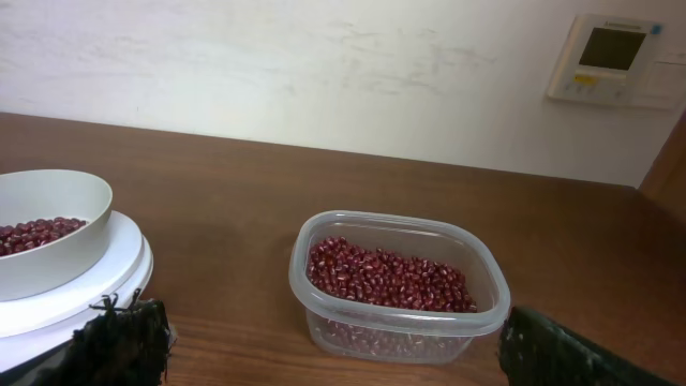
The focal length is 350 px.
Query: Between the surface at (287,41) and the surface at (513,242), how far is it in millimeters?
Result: roughly 438 mm
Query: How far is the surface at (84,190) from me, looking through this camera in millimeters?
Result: roughly 300 mm
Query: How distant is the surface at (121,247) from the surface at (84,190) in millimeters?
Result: roughly 62 mm
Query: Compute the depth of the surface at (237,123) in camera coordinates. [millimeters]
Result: roughly 607 mm
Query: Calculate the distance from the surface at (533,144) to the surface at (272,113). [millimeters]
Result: roughly 460 mm
